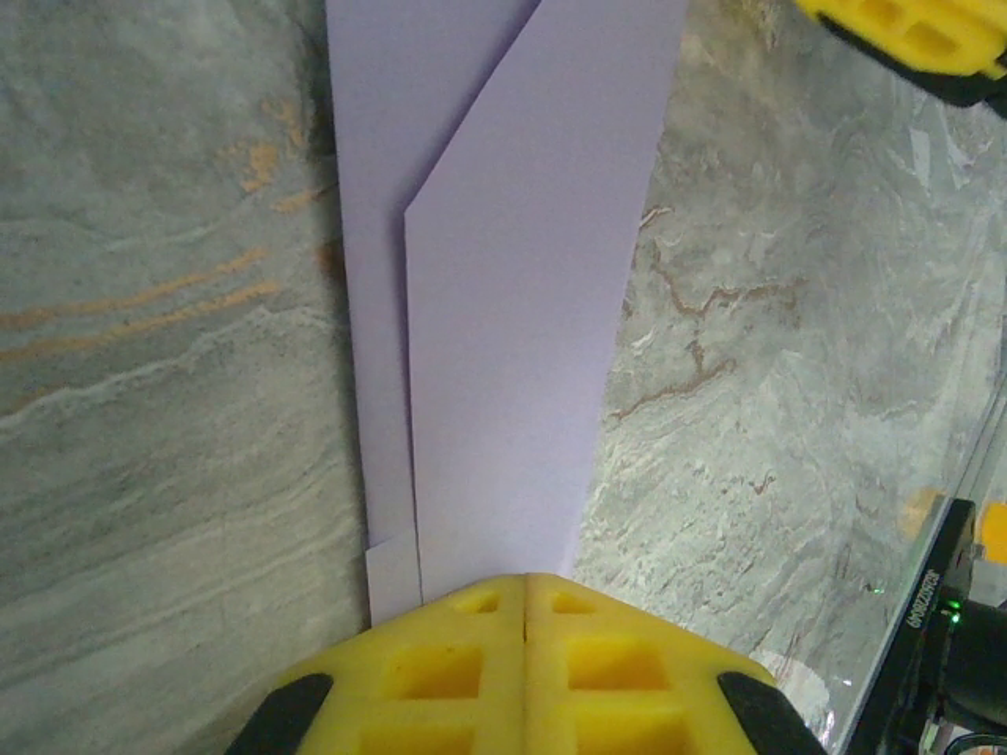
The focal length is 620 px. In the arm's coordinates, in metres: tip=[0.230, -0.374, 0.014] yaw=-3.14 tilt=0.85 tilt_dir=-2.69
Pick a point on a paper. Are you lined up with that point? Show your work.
Paper: at (520, 315)
Where the gripper would land if lowered straight down: (501, 601)
Offset right in the picture ≈ 0.001 m
Offset up in the picture ≈ 0.044 m
Picture right, in the arm's axes = (cos(yaw), sin(yaw)) = (cos(-3.14), sin(-3.14)) = (-1.000, -0.002)
Picture up, in the arm's axes = (-sin(yaw), cos(yaw)) = (0.002, -1.000)
Move = offset right × picture right + offset up × picture up = 0.001 × (-1.000, -0.002) + 0.044 × (0.002, -1.000) = (-0.001, -0.044) m
Goal = tip + move = (0.230, -0.374) + (-0.001, -0.044) = (0.229, -0.418) m
Distance to move = √((-0.001)² + (-0.044)²) = 0.044 m
Lined up (within 0.02 m)? 0.044 ≥ 0.02, so no
